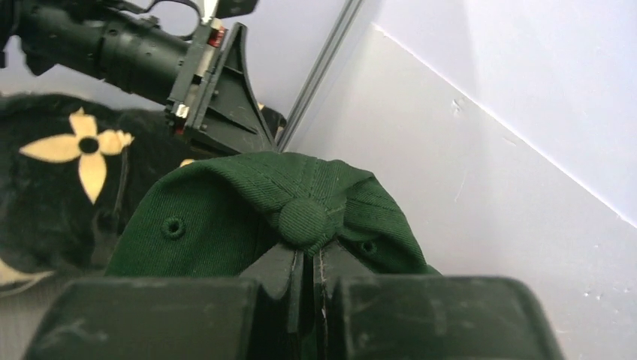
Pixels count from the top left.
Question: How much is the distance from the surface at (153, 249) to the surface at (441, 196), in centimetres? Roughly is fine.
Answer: About 66 centimetres.

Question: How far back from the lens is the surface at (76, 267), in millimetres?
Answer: 557 millimetres, roughly.

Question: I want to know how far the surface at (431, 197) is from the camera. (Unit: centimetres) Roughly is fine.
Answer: About 70 centimetres from the camera.

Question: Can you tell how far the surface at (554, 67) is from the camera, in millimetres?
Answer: It's 528 millimetres away.

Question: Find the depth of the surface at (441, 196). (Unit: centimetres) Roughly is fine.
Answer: It's 69 centimetres away.

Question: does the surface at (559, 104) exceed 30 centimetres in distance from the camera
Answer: yes

